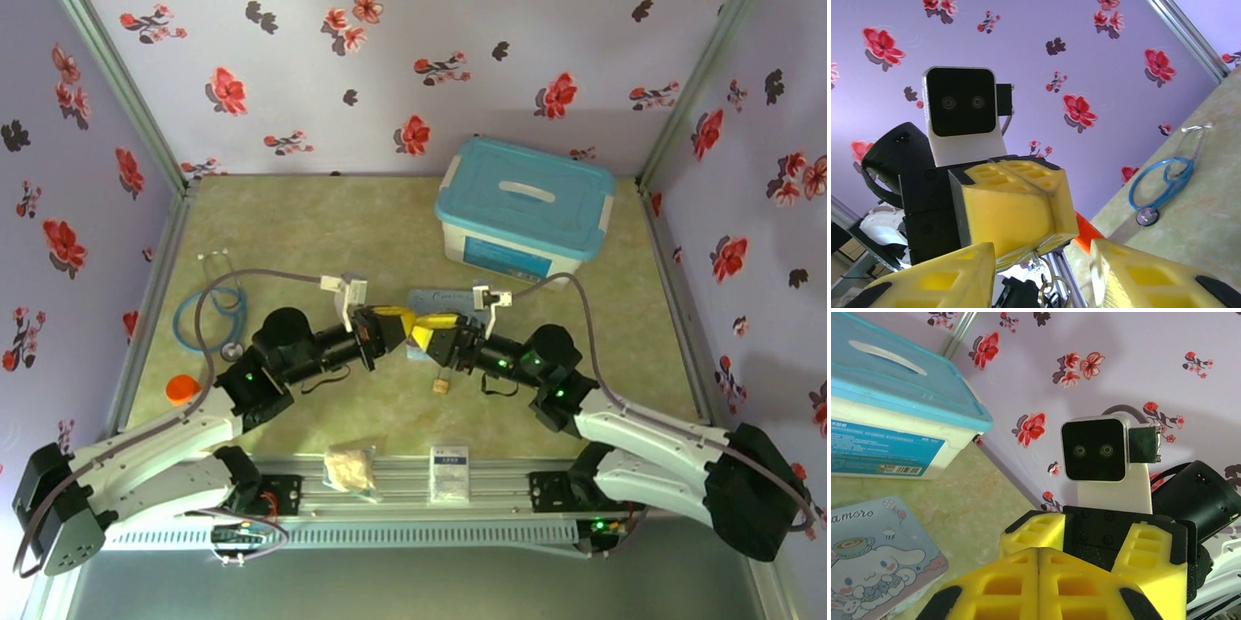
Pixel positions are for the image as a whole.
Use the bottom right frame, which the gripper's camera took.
**Question:** From this vantage point, how far off is the blue lid located at (890, 406) (cm)? Leave out the unit.
**Answer:** 32.1

**Question:** Tell me the distance between the pale blue cartoon tin located at (876, 562) and the blue lid located at (890, 406). (Unit: cm) Leave out the unit.
**Answer:** 18.8

**Question:** Can you tell how far the pale blue cartoon tin located at (876, 562) is from the camera (cm)? Leave out the unit.
**Answer:** 26.7

**Question:** quick q: the surface at (877, 607) under 43 cm from the cam? Answer yes or no.
**Answer:** Yes

**Question:** Would you say the surface at (900, 435) or the surface at (1218, 436) is farther from the camera?
**Answer:** surface at (1218, 436)

**Question:** Camera distance of the surface at (855, 568) (cm)? Leave out the unit.
**Answer:** 25.2

**Question:** Next, the distance between the surface at (900, 435) and the surface at (927, 426). (Unit: cm) Leave out the unit.
**Answer:** 4.2

